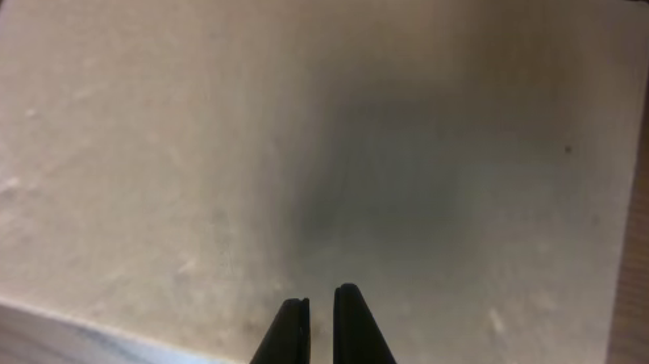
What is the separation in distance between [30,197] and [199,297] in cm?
5.3

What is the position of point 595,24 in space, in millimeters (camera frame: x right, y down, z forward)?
(77, -45, 123)

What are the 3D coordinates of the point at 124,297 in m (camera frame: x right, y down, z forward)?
(-0.053, 0.031, 0.112)

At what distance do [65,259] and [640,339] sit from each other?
0.976 ft

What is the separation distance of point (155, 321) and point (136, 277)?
13mm

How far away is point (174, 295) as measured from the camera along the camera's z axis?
0.368 ft

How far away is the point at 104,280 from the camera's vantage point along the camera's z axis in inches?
4.40

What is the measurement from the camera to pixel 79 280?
0.366 feet

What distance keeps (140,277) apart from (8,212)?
0.040 metres

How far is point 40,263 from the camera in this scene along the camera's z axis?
0.111 metres

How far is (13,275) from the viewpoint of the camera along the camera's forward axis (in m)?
0.110

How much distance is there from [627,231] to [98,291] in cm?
26.8

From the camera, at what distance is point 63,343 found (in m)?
0.255

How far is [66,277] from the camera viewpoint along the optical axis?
0.111 m

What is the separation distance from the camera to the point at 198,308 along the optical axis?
0.367 ft

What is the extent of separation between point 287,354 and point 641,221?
25.8 centimetres

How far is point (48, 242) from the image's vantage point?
0.111m

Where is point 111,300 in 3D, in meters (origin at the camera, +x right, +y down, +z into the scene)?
(-0.057, 0.032, 0.112)
